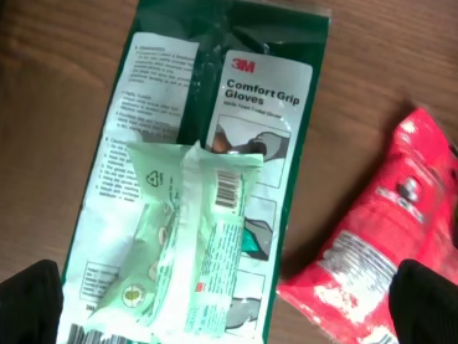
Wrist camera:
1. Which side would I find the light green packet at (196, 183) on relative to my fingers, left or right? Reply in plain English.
The light green packet at (196, 183) lies to the gripper's left.
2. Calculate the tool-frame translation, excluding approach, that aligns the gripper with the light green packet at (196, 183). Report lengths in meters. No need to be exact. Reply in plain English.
The sideways and vertical offset from the gripper's axis to the light green packet at (196, 183) is 0.01m left and 0.05m down.
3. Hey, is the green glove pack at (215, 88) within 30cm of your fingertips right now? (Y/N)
Y
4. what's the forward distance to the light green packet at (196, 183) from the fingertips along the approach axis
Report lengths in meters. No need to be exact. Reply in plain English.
To be level with the light green packet at (196, 183), the gripper must still advance 0.12m.
